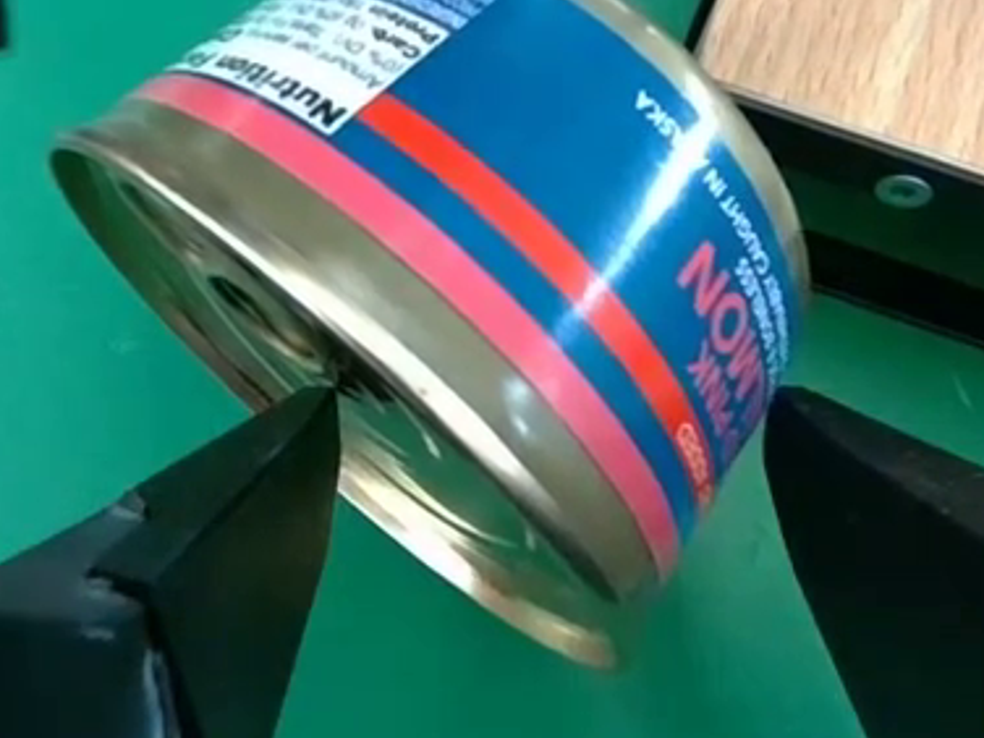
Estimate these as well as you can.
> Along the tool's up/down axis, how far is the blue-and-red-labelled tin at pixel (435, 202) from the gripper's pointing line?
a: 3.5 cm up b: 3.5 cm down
a
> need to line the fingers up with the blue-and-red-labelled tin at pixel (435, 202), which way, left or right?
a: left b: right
a
